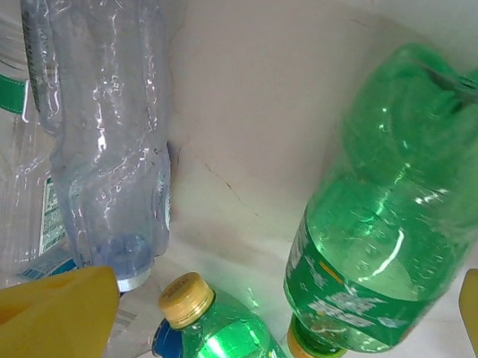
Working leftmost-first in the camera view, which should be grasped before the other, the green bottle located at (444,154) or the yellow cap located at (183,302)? The yellow cap.
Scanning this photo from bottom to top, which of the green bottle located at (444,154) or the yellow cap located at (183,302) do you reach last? The green bottle.
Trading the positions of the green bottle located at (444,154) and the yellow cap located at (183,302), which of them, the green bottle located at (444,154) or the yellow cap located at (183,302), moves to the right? The yellow cap.
